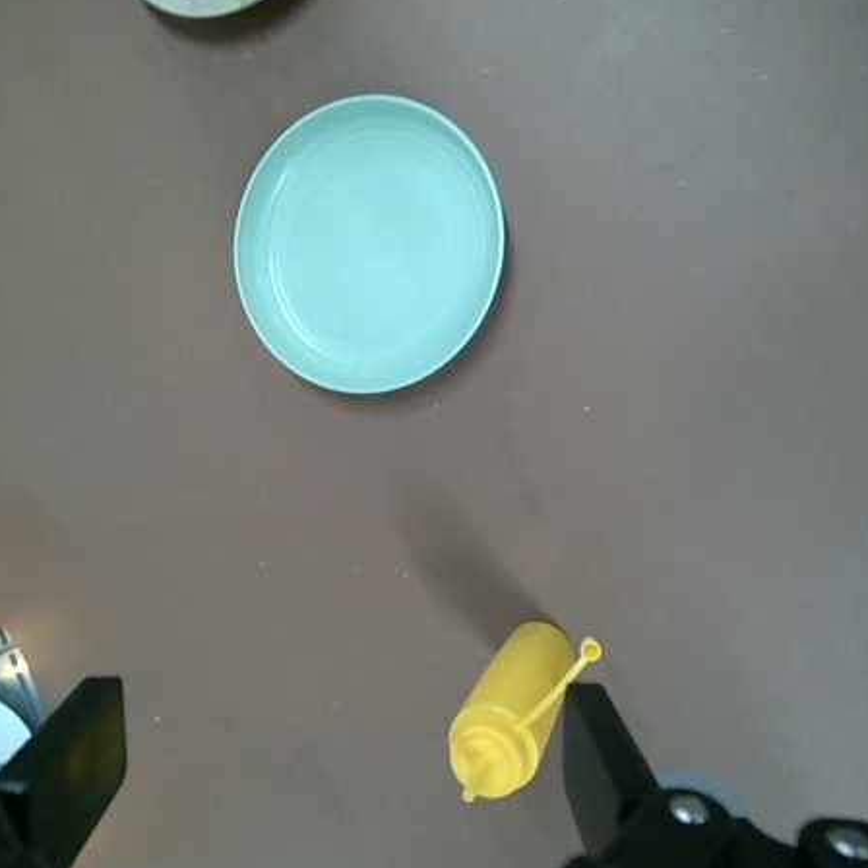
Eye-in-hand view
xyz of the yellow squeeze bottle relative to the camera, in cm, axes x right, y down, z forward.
[5.6, 15.6, 37.7]
